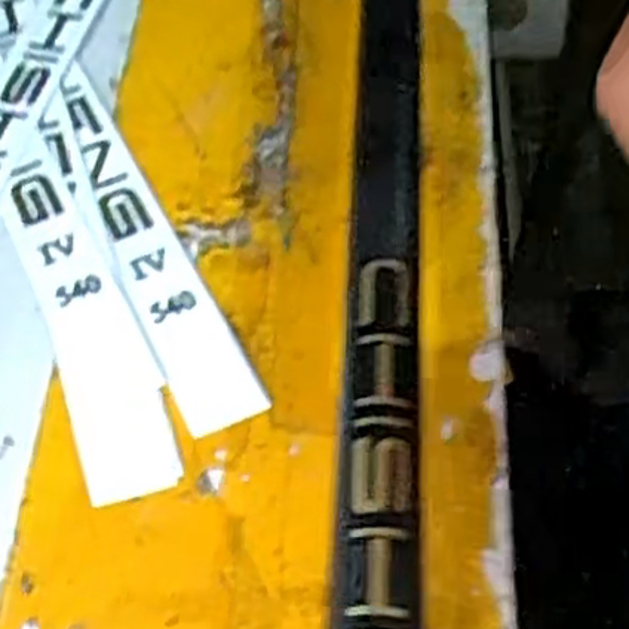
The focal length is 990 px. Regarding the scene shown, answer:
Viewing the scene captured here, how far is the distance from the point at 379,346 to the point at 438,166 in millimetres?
91

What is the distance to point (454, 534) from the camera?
8.62 inches

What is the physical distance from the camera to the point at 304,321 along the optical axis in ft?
0.82

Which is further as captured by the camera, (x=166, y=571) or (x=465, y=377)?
(x=465, y=377)

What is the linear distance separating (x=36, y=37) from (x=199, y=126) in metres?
0.07

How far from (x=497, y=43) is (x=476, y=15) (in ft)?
0.09

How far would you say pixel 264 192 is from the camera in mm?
279

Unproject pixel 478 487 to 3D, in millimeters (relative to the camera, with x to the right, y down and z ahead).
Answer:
(38, 40, 226)

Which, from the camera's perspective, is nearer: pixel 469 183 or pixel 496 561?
pixel 496 561

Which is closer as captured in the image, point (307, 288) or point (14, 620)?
point (14, 620)

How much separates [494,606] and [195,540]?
0.07 meters

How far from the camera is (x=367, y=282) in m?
0.22

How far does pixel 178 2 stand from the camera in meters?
0.33

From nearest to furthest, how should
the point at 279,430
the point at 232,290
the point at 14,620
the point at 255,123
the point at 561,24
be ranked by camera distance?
the point at 14,620 → the point at 279,430 → the point at 232,290 → the point at 255,123 → the point at 561,24

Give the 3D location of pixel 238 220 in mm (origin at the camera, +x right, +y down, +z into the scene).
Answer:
(-21, -25, 274)

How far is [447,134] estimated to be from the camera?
288 millimetres

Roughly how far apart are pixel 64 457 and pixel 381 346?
8.2cm

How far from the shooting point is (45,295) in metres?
0.26

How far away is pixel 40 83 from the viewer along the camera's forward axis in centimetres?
30.5

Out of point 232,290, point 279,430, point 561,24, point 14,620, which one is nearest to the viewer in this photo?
point 14,620

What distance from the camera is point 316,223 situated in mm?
271

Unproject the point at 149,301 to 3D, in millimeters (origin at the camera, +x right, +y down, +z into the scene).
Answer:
(-43, -3, 258)

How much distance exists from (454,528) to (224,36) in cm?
17.3
